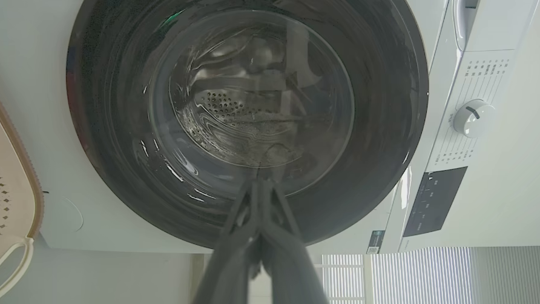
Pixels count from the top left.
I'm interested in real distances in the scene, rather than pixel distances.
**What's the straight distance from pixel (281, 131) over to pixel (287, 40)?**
0.147 m.

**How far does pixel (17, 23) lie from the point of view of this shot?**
0.393 m.

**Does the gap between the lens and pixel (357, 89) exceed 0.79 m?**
No.

